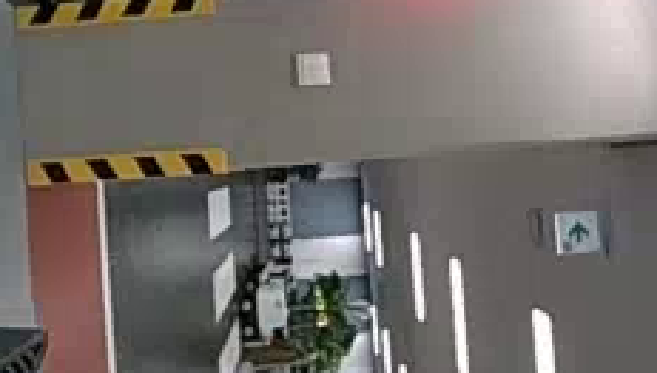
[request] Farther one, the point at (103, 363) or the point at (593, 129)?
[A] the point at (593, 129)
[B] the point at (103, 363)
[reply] B
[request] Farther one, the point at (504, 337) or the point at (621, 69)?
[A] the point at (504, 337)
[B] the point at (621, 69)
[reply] A
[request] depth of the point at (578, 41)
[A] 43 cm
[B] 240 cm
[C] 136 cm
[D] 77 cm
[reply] B
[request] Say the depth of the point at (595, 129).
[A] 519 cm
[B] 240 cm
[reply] B
